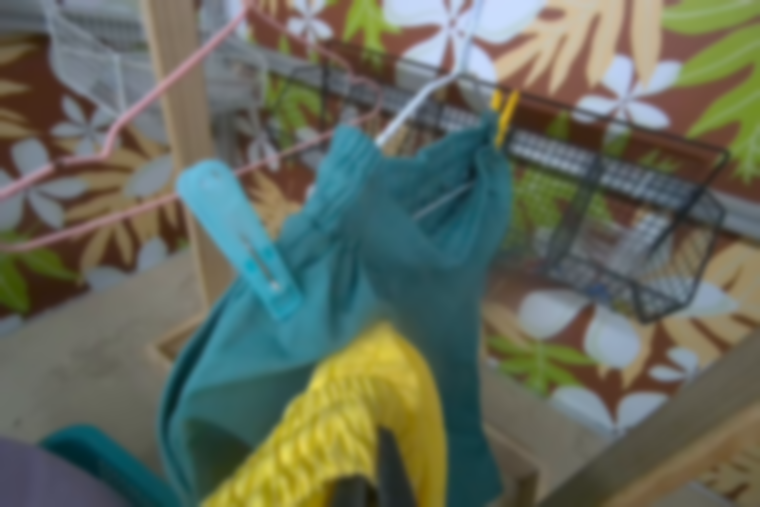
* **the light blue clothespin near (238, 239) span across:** 0.6 inches
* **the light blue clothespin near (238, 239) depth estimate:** 4.0 inches
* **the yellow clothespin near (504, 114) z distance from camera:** 12.4 inches
